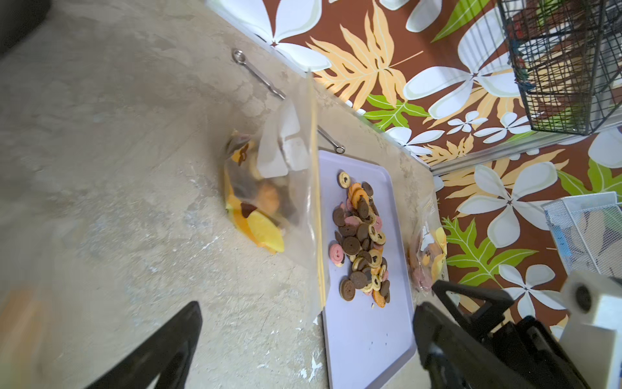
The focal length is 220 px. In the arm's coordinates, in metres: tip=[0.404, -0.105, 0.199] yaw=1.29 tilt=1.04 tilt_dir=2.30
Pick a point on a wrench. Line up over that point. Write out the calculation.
Wrench: at (238, 55)
Spot straight below the gripper: (190, 294)
Offset right in the picture: about 0.011 m
Offset up in the picture: about 0.304 m
Picture right, in the arm's axes = (cos(yaw), sin(yaw)) = (cos(1.29), sin(1.29)) = (0.277, 0.961)
Picture up, in the arm's axes = (-sin(yaw), cos(yaw)) = (-0.961, 0.277)
Move = offset right * picture right + offset up * picture up = 0.011 * (0.277, 0.961) + 0.304 * (-0.961, 0.277) = (-0.289, 0.095) m
Target = tip + move = (0.404, -0.105) + (-0.289, 0.095) = (0.115, -0.010) m
Length of the move = sqrt((-0.289)^2 + 0.095^2) = 0.304 m
Lined up before the move (within 0.02 m)? 0.304 >= 0.02, so no
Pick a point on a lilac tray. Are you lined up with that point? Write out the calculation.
Lilac tray: at (368, 335)
Spot straight below the gripper: (190, 294)
Offset right in the picture: about 0.300 m
Offset up in the picture: about -0.076 m
Picture right, in the arm's axes = (cos(yaw), sin(yaw)) = (cos(1.29), sin(1.29)) = (0.277, 0.961)
Picture up, in the arm's axes = (-sin(yaw), cos(yaw)) = (-0.961, 0.277)
Move = offset right * picture right + offset up * picture up = 0.300 * (0.277, 0.961) + (-0.076) * (-0.961, 0.277) = (0.156, 0.267) m
Target = tip + move = (0.404, -0.105) + (0.156, 0.267) = (0.560, 0.162) m
Length of the move = sqrt(0.156^2 + 0.267^2) = 0.309 m
Lined up (within 0.02 m)? 0.309 >= 0.02, so no
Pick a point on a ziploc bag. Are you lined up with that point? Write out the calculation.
Ziploc bag: at (270, 162)
Spot straight below the gripper: (190, 294)
Offset right in the picture: about 0.016 m
Offset up in the picture: about 0.100 m
Picture right, in the arm's axes = (cos(yaw), sin(yaw)) = (cos(1.29), sin(1.29)) = (0.277, 0.961)
Picture up, in the arm's axes = (-sin(yaw), cos(yaw)) = (-0.961, 0.277)
Move = offset right * picture right + offset up * picture up = 0.016 * (0.277, 0.961) + 0.100 * (-0.961, 0.277) = (-0.092, 0.043) m
Target = tip + move = (0.404, -0.105) + (-0.092, 0.043) = (0.312, -0.062) m
Length of the move = sqrt((-0.092)^2 + 0.043^2) = 0.102 m
Lined up (within 0.02 m)? 0.102 >= 0.02, so no
